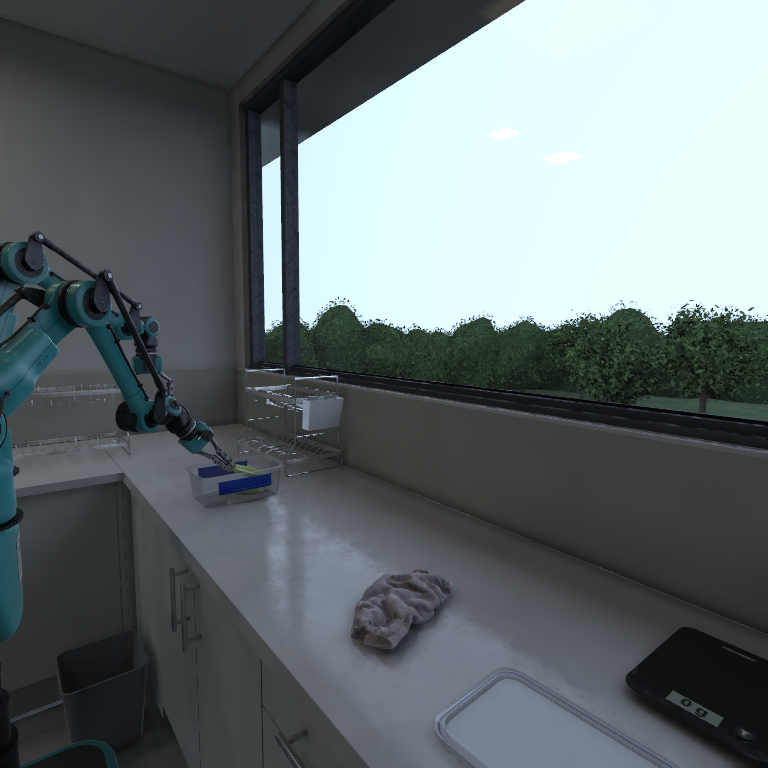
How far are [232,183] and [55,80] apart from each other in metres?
0.810

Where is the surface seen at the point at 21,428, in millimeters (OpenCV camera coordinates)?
(-1562, 192, 2088)

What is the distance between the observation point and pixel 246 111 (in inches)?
95.71

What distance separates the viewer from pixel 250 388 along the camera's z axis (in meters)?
1.965

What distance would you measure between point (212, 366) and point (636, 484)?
2.161 metres

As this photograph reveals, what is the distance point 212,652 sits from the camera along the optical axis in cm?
110.6

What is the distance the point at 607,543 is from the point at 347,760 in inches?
27.16

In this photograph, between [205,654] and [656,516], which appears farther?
[205,654]

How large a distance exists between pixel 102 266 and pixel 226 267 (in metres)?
0.580

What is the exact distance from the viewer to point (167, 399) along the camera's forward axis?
4.359 feet

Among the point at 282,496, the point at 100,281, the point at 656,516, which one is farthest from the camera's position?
the point at 282,496

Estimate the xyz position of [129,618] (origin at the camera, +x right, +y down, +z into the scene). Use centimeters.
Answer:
(-96.1, 88.5, 182.9)

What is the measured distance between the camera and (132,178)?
227.3 centimetres

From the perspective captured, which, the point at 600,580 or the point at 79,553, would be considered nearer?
the point at 600,580

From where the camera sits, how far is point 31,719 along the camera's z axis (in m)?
1.697

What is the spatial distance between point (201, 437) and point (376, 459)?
596 millimetres

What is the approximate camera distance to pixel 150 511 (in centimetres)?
141.9

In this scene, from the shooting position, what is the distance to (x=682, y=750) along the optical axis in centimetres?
59.0

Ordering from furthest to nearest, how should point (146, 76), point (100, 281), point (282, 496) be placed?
1. point (146, 76)
2. point (282, 496)
3. point (100, 281)

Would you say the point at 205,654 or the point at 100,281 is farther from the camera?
the point at 205,654

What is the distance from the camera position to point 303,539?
1184 millimetres

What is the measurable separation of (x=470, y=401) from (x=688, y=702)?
2.673 ft

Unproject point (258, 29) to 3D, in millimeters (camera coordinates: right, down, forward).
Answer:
(-520, -1468, 2007)
